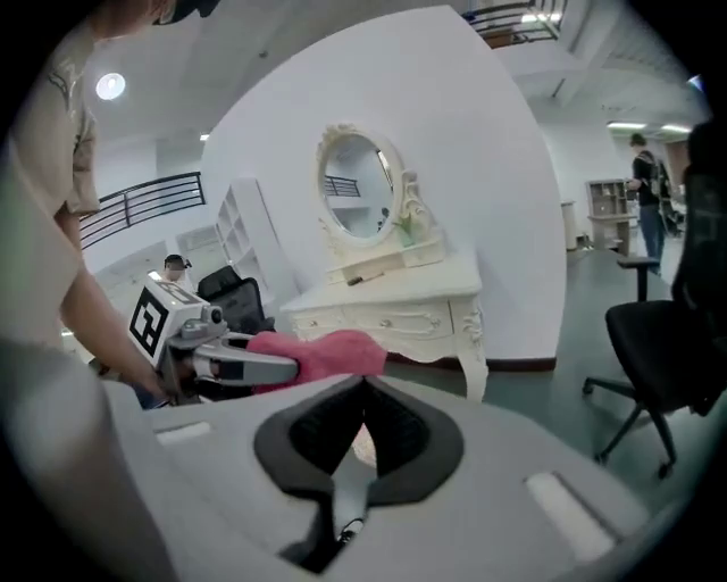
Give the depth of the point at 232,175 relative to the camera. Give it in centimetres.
159.0 centimetres

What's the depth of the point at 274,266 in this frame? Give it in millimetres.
1485 millimetres

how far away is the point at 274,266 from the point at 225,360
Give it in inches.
61.3 inches

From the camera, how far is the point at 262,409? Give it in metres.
0.053 metres

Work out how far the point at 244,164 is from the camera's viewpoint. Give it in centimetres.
137.7 centimetres

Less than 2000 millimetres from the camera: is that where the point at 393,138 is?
Yes

